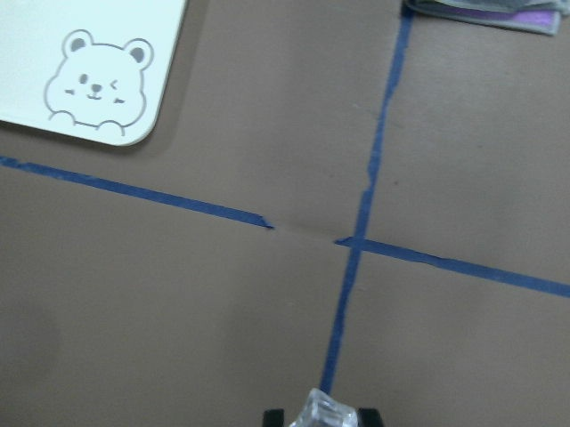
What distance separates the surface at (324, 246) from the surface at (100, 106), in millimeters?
About 259 mm, straight-line.

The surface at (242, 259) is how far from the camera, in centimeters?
Roughly 36.5 cm.

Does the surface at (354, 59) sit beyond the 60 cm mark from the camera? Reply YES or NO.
NO

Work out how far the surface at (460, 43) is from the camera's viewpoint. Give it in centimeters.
About 35.2 cm.

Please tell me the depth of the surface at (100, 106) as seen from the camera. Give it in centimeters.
40.4 cm, roughly.

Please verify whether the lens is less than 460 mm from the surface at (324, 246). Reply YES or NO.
YES

